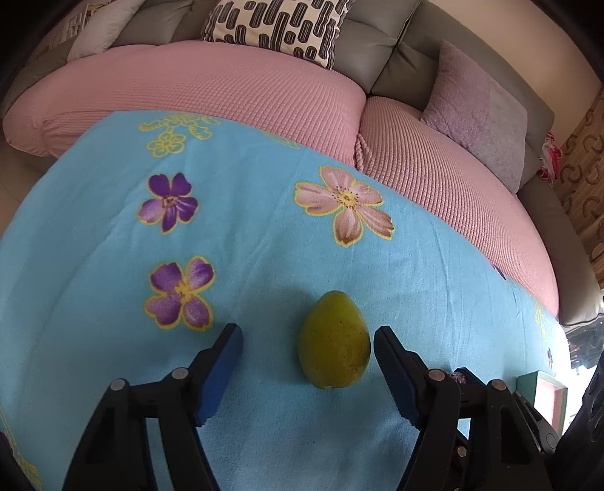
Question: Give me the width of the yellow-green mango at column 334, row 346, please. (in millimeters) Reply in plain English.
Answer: The yellow-green mango at column 334, row 346 is approximately 37 mm in width.

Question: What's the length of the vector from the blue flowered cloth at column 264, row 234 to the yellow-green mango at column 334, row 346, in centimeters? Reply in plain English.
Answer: The real-world distance between the blue flowered cloth at column 264, row 234 and the yellow-green mango at column 334, row 346 is approximately 8.0 cm.

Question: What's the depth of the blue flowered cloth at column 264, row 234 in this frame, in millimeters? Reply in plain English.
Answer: Looking through the camera, the blue flowered cloth at column 264, row 234 is about 144 mm away.

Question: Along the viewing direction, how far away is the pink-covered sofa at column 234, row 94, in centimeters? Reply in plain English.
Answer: The pink-covered sofa at column 234, row 94 lies at roughly 24.4 cm from the camera.

